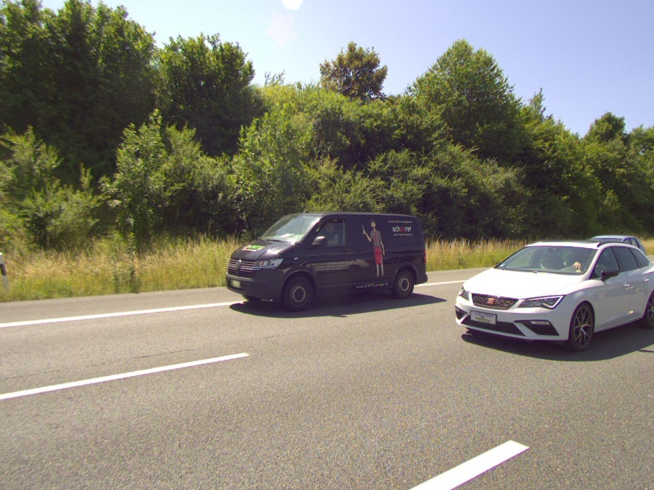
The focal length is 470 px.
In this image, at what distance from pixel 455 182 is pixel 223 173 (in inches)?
488

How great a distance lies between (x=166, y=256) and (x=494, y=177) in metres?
20.7

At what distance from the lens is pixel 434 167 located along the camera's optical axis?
25711 mm

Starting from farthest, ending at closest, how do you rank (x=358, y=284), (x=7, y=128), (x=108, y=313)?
(x=7, y=128), (x=358, y=284), (x=108, y=313)

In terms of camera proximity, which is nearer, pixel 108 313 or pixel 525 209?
pixel 108 313

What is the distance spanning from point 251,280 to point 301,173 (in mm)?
10511

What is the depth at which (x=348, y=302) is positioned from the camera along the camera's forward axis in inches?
403

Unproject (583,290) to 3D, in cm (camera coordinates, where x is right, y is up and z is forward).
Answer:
(337, -57, 616)

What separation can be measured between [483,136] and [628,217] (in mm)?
23244

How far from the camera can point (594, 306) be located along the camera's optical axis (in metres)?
6.41

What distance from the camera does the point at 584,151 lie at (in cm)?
4306

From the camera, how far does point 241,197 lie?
64.6 feet

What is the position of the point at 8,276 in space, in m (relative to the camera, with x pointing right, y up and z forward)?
(-7.40, -0.70, 11.24)

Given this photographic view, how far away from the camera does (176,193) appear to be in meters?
19.2

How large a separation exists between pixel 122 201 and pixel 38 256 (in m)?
3.37

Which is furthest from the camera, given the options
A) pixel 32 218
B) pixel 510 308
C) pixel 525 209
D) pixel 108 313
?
pixel 525 209

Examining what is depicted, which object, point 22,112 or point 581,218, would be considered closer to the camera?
point 22,112

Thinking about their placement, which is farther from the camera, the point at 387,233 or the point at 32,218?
the point at 32,218

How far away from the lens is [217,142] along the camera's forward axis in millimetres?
23760

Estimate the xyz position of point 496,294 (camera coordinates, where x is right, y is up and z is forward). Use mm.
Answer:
(2336, -659, 6474)

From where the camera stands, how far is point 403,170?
2448 centimetres

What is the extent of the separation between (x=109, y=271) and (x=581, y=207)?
1410 inches

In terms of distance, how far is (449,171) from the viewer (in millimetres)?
27077
